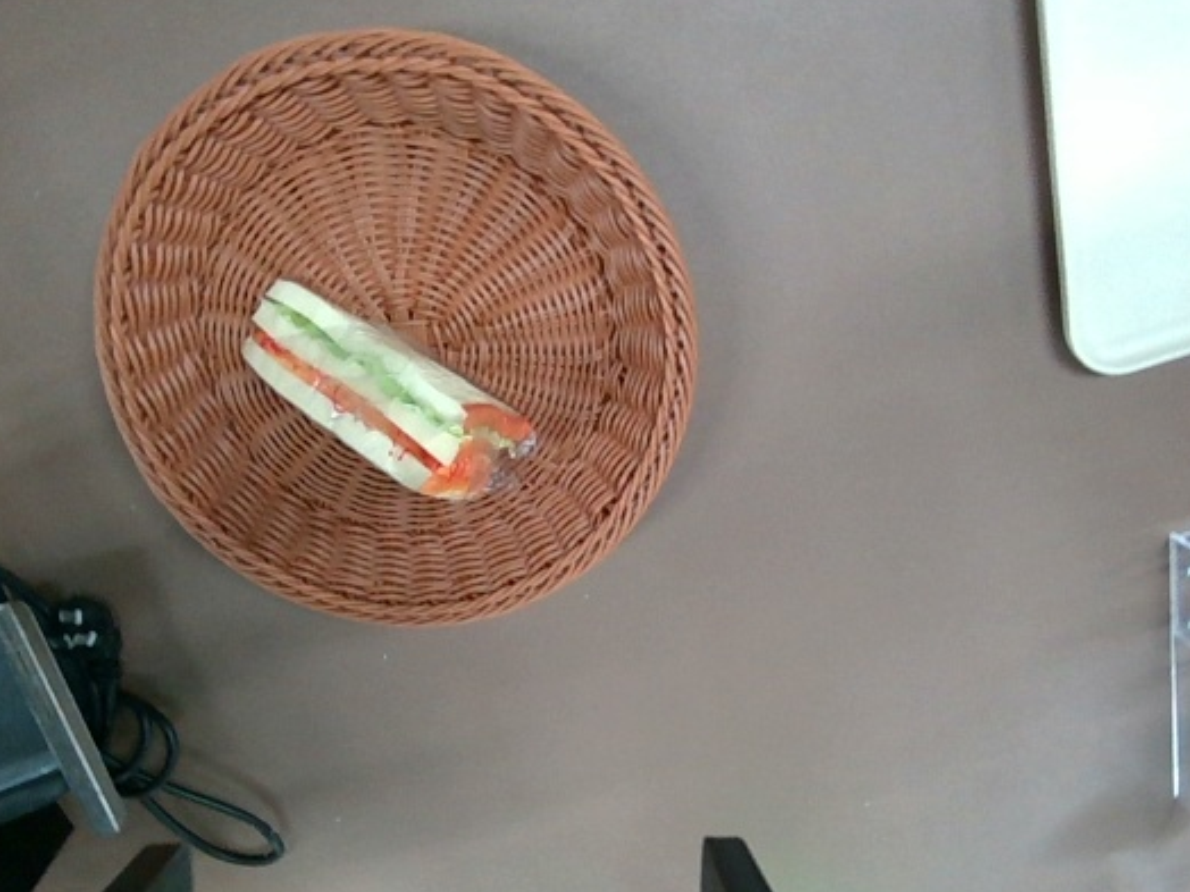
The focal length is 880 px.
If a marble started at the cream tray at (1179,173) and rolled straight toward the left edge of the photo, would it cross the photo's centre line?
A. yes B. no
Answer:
A
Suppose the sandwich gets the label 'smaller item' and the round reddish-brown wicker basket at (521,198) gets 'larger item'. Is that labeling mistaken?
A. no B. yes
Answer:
A
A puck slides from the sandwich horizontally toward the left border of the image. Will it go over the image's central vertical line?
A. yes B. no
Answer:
B
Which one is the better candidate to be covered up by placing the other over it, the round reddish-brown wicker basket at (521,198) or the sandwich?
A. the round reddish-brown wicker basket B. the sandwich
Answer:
B
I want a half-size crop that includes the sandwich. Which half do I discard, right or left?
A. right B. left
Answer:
A
